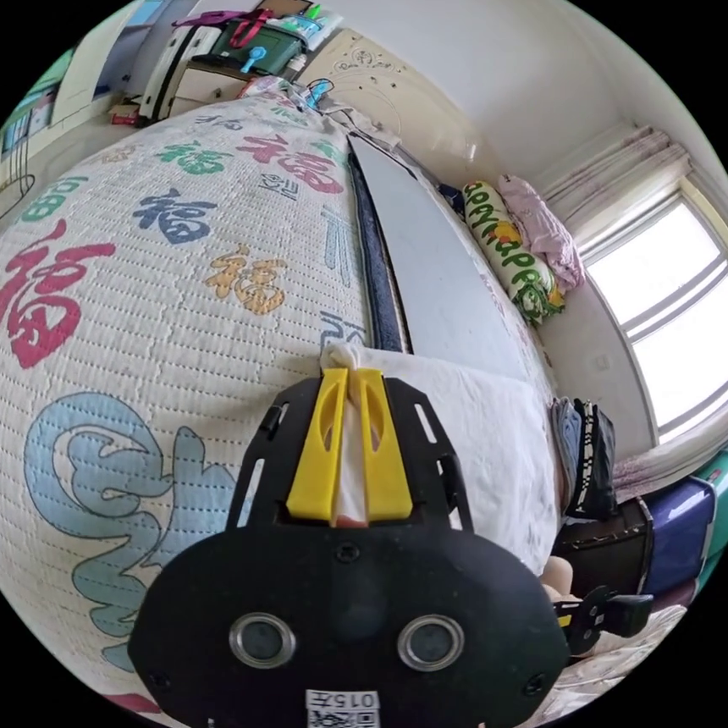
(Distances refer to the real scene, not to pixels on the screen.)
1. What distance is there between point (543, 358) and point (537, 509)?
177.3cm
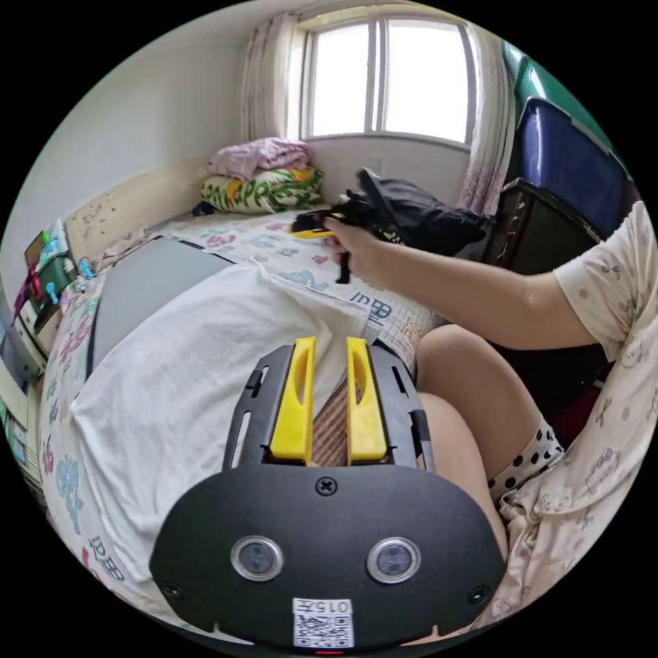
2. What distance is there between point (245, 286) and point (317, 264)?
32.9cm
